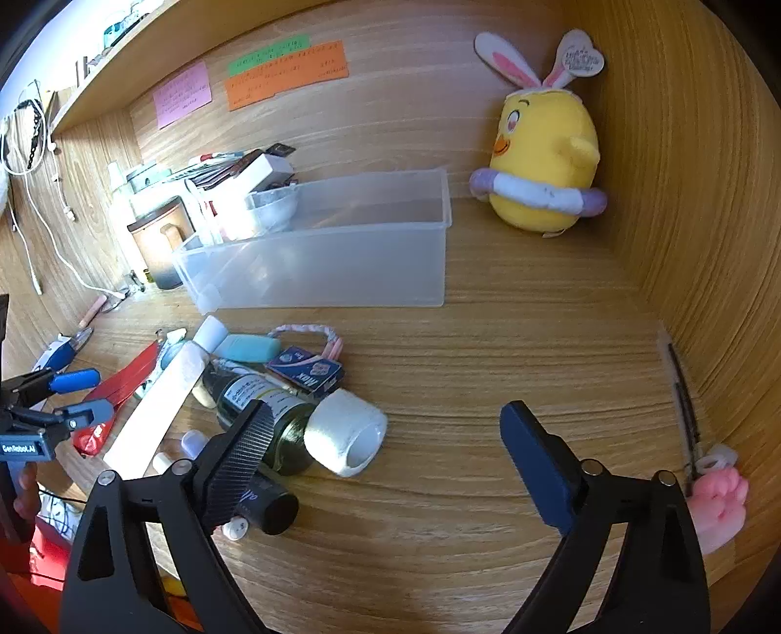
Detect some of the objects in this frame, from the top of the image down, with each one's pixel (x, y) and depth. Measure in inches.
1. yellow chick plush toy: [539, 177], 9.3 in
2. brown mug: [158, 233], 11.6 in
3. clear plastic bin: [370, 239], 8.0 in
4. teal eraser: [244, 348], 8.1 in
5. dark blue small box: [318, 376], 7.0 in
6. black cylindrical bottle: [232, 386], 5.8 in
7. white tube: [155, 419], 6.1 in
8. white tape roll: [344, 432], 5.0 in
9. black cylindrical bottle: [266, 504], 4.3 in

